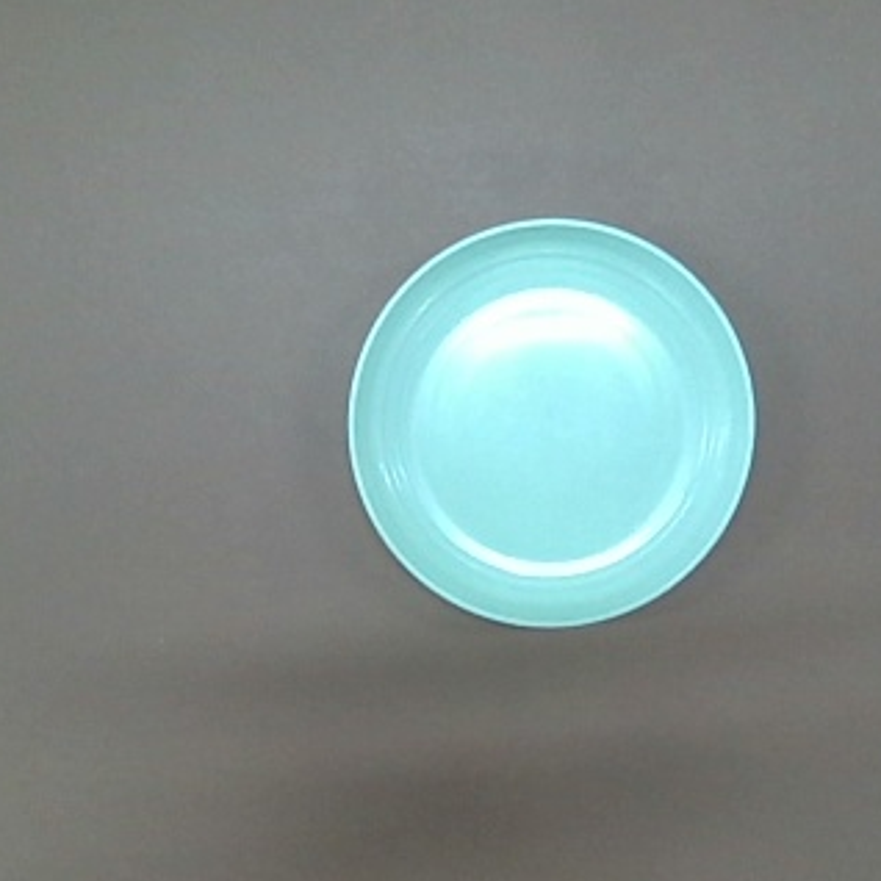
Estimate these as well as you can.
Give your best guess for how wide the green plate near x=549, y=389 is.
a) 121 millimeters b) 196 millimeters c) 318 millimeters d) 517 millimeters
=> b
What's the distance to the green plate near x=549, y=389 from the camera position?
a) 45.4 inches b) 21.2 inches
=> b
